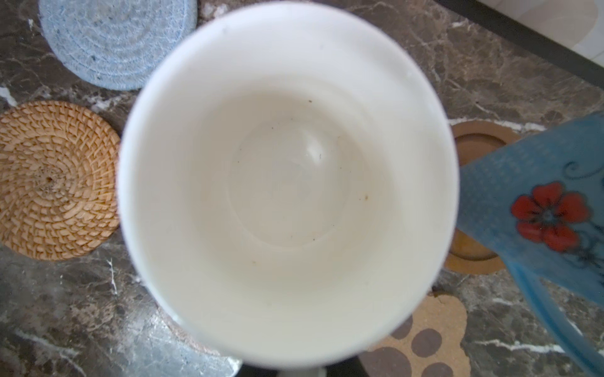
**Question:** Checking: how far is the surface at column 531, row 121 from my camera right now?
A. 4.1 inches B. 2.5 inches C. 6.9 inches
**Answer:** C

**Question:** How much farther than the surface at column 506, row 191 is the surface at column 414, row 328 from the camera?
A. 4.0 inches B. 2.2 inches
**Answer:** B

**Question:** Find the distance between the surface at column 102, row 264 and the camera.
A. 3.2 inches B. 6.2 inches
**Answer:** B

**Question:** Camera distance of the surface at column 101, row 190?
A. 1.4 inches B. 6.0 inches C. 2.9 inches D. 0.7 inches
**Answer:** B

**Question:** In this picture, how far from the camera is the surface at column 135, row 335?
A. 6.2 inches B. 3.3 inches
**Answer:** A

